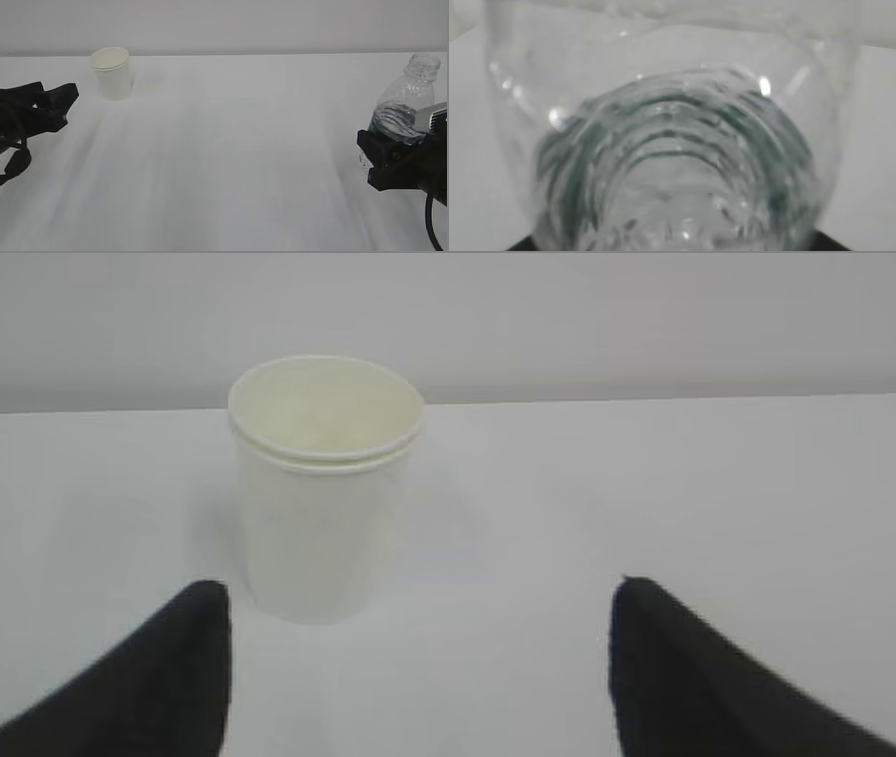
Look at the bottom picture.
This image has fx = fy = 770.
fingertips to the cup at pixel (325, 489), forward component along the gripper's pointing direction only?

13.1 centimetres or so.

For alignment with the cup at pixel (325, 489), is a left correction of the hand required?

Yes

